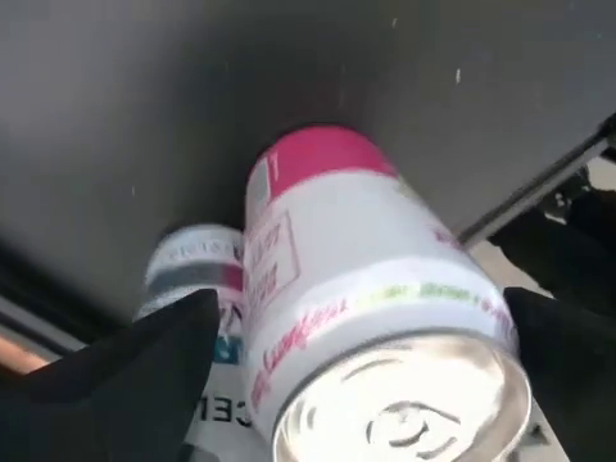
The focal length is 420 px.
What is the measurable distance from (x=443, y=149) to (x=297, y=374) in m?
0.139

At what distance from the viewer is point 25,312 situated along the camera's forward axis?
0.188 metres

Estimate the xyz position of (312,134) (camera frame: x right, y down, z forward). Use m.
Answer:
(0.002, -0.038, 0.165)

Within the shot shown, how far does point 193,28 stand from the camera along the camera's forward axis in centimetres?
15.1

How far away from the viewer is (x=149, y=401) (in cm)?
7.2

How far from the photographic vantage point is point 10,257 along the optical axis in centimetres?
19.1

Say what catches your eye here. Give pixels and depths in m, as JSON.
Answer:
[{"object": "pink-and-white cylindrical metal soda can", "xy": [370, 308], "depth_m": 0.079}]

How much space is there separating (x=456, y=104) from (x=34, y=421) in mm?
177

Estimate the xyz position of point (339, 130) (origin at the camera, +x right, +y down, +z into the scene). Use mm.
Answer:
(13, -41, 169)

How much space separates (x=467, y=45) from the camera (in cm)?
16.5

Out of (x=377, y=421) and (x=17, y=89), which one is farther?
(x=17, y=89)

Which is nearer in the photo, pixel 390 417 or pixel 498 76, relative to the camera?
pixel 390 417

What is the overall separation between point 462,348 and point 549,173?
6.22 inches

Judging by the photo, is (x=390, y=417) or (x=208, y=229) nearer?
(x=390, y=417)

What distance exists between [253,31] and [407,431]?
140 mm

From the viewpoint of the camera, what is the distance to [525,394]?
0.283 feet

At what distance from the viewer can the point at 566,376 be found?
76mm

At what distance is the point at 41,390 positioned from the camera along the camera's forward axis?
58 millimetres
